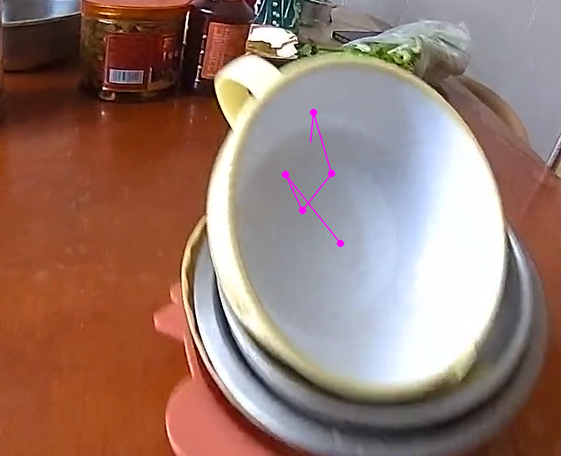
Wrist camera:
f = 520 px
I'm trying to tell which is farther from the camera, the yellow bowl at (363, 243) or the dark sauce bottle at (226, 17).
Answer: dark sauce bottle
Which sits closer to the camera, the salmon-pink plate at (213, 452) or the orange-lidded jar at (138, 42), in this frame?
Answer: salmon-pink plate
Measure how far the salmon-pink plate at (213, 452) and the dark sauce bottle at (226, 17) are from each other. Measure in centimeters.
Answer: 40.1
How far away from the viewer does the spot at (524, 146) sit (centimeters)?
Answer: 65.8
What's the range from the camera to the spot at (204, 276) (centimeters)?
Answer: 20.4
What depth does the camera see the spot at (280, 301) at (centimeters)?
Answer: 16.0
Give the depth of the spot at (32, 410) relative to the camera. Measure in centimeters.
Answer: 19.2
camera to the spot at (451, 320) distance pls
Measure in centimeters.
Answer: 17.9
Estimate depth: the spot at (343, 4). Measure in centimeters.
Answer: 123.1
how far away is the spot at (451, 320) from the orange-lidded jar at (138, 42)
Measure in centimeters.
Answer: 36.9
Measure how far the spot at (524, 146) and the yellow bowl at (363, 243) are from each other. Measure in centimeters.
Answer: 57.3
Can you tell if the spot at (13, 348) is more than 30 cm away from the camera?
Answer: no
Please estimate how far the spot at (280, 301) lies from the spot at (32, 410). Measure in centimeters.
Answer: 12.3
